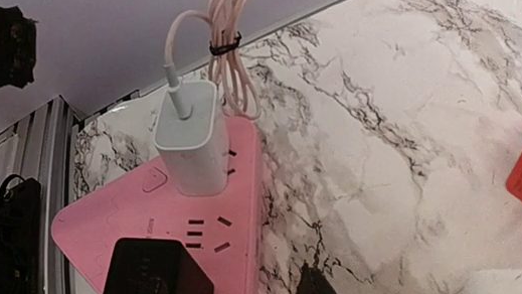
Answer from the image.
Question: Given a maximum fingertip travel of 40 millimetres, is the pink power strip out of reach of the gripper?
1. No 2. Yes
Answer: 2. Yes

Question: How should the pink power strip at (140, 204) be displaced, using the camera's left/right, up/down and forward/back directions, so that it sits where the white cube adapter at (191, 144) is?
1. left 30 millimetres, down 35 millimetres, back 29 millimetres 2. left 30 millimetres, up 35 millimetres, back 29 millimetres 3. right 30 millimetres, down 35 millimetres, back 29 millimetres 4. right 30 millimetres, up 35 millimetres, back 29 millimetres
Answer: 4. right 30 millimetres, up 35 millimetres, back 29 millimetres

